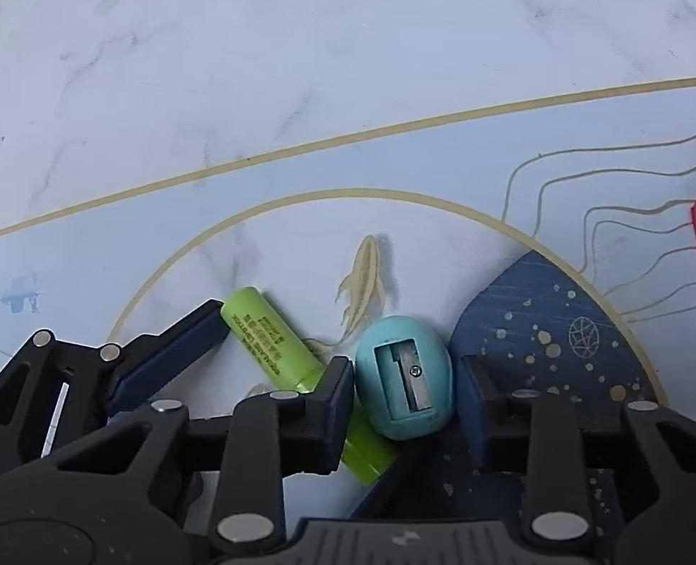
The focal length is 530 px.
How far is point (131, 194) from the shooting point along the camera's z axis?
23.3cm

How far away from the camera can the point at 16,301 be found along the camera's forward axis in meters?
0.25

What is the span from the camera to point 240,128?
0.22 meters

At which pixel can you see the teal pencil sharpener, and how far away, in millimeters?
(404, 386), 149 millimeters

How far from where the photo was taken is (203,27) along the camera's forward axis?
237mm

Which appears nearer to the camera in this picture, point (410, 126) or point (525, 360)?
point (525, 360)

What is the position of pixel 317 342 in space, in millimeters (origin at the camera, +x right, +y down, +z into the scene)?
(-11, 22, 192)

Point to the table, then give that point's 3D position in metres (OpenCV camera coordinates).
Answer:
(338, 16), at (-0.006, -0.115, 0.212)

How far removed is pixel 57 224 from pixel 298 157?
0.14m

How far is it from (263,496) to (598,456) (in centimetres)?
5.9

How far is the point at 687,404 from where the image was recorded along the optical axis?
0.485 ft

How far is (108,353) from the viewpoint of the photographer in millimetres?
169

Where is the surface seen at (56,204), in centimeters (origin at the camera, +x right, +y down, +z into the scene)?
(-15.4, -3.8, 25.0)

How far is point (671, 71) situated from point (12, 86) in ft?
1.22

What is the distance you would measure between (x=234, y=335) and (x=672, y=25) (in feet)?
0.70

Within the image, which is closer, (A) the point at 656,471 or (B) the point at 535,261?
(A) the point at 656,471

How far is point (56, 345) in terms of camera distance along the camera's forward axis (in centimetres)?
16.8

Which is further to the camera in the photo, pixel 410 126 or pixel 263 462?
pixel 410 126

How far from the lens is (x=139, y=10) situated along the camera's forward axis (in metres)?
0.26
